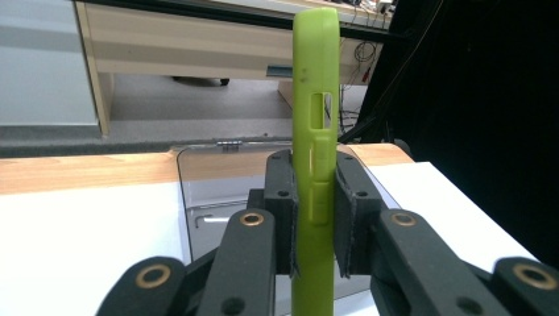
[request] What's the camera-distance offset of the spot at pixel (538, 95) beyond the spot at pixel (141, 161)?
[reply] Around 59.2 centimetres, I think.
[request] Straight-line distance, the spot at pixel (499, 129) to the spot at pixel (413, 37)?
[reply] Best guess: 53.4 centimetres.
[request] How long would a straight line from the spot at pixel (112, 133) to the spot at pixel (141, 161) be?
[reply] Around 119.8 centimetres.
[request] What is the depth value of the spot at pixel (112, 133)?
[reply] 146.5 centimetres from the camera.
